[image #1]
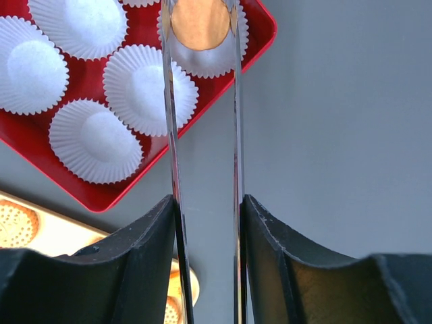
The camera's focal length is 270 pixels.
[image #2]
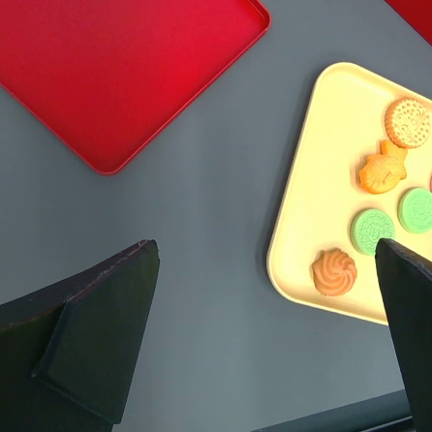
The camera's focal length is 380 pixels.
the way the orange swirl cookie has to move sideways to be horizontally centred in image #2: left.
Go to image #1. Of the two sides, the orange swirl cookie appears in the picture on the left.
